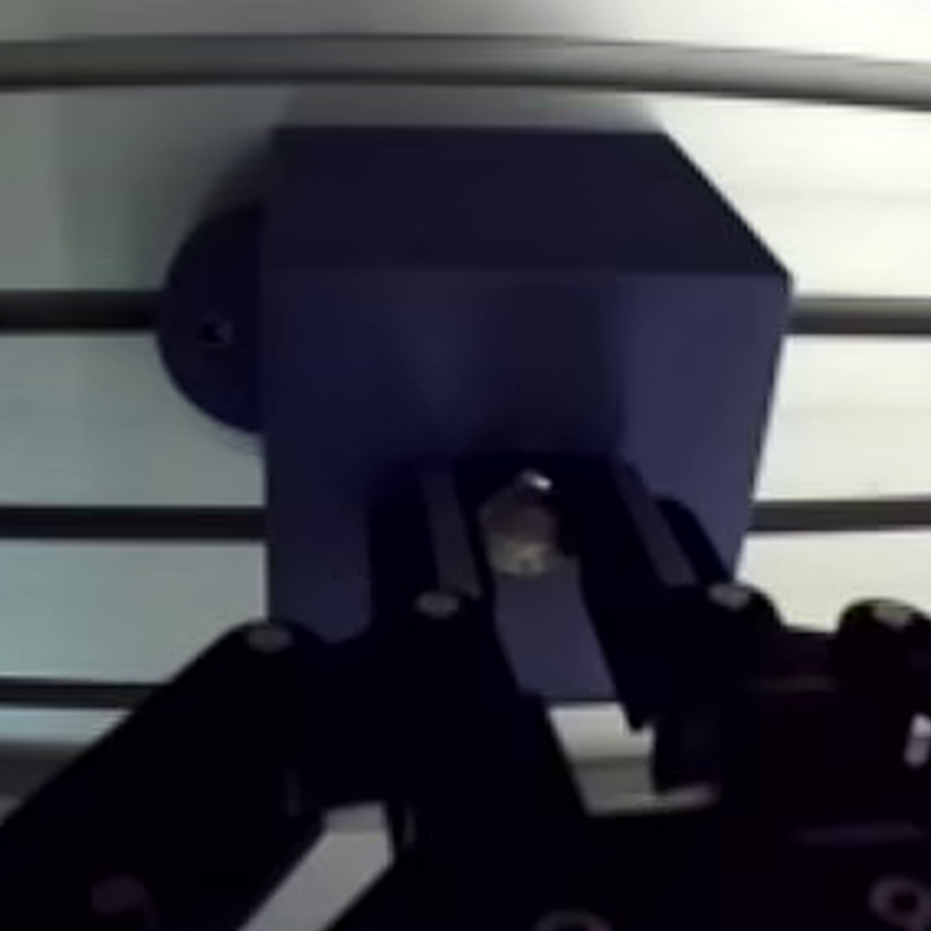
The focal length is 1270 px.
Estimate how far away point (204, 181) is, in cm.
23.4
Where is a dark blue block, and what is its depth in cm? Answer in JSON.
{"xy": [526, 296], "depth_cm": 16.7}
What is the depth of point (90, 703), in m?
0.296
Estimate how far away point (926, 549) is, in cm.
27.4
